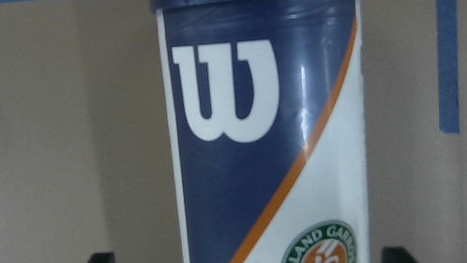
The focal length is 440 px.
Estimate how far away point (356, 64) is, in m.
0.144
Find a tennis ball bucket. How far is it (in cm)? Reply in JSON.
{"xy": [260, 33], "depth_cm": 13.1}
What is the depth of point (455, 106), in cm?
21.0
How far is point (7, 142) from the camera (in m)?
0.203
